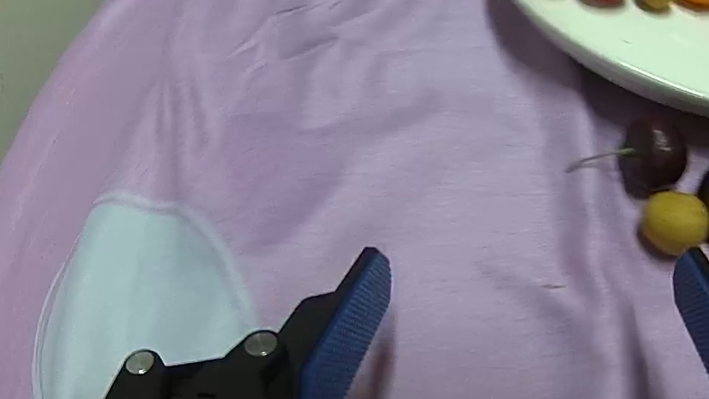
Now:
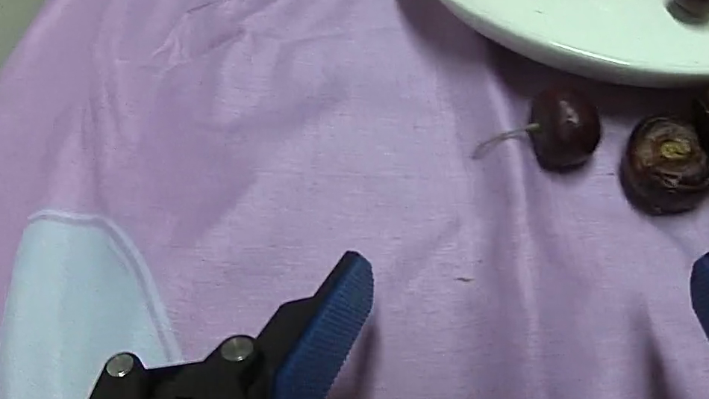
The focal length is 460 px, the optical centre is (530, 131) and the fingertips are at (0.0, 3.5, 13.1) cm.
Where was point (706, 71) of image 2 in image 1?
out of view
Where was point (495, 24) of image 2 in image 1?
[589, 50]
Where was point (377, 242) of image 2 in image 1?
[465, 251]
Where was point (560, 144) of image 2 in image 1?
[651, 170]
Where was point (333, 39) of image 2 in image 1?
[428, 54]
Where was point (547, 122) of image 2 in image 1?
[642, 148]
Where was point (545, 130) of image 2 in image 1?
[639, 155]
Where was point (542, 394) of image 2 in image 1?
out of view
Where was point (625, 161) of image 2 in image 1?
[706, 190]
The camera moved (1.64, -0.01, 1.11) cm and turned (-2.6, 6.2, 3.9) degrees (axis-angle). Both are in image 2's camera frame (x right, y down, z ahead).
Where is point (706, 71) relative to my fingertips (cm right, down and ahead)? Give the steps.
Match in image 1: out of view, so can't triangulate
Depth ~ 17.2 cm
Right of the camera ~ 7.0 cm
Down from the camera ~ -2.4 cm
Offset = (right, down, depth) - fingertips = (7.0, -2.4, 17.2) - (0.0, 3.5, 13.1) = (7.0, -5.9, 4.1) cm
Would closing now pinch that exact spot? no
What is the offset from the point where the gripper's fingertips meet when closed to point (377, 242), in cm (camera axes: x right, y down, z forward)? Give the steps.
Match in image 1: (465, 251)
Lens distortion: too large to triangulate
Depth ~ 14.9 cm
Right of the camera ~ -5.3 cm
Down from the camera ~ 3.8 cm
Offset = (right, down, depth) - fingertips = (-5.3, 3.8, 14.9) - (0.0, 3.5, 13.1) = (-5.3, 0.3, 1.8) cm
Would closing now pinch that exact spot? no
